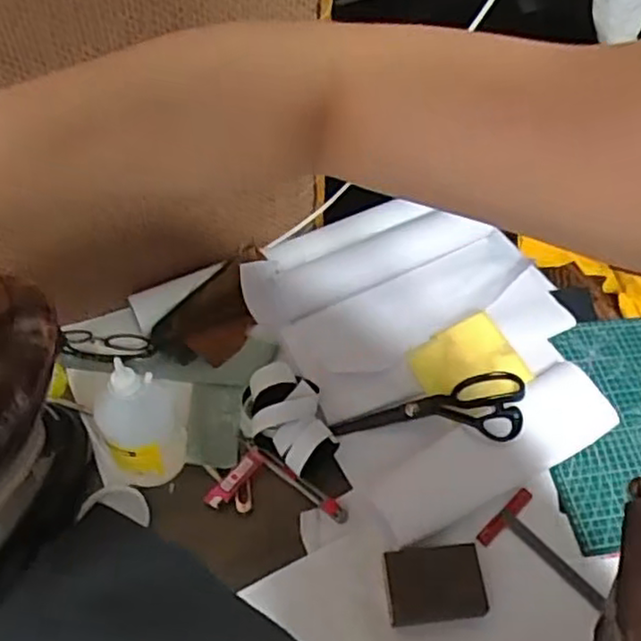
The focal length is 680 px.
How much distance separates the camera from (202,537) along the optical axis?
717mm

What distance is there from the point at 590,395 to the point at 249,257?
0.456 metres

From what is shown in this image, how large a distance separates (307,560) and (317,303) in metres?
0.327

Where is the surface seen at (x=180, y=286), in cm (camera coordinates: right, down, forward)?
(-17.9, -4.3, 87.9)

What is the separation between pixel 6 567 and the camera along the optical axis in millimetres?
655

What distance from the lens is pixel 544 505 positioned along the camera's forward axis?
0.752m

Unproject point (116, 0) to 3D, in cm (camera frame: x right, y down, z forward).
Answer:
(-18.4, -28.8, 62.5)

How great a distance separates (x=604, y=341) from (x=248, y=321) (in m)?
0.460

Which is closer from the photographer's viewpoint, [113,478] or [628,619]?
[628,619]

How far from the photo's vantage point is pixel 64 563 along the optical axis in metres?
0.702

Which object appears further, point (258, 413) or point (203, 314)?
point (203, 314)

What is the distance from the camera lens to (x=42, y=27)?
616 mm

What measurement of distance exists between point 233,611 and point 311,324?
1.809ft

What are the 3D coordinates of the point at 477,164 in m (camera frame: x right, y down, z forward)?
(0.066, -0.065, 0.287)

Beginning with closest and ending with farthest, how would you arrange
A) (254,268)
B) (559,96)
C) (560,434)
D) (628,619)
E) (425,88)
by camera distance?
(628,619) → (559,96) → (425,88) → (560,434) → (254,268)

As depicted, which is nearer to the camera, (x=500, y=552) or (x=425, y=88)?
(x=425, y=88)

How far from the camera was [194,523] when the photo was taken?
0.726m

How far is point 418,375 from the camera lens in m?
0.828

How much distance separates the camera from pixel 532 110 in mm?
265

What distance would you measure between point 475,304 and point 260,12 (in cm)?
43.0

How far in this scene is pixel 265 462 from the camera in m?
0.765

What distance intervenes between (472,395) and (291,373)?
215 millimetres

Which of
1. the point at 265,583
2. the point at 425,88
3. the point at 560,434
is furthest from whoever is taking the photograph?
the point at 560,434
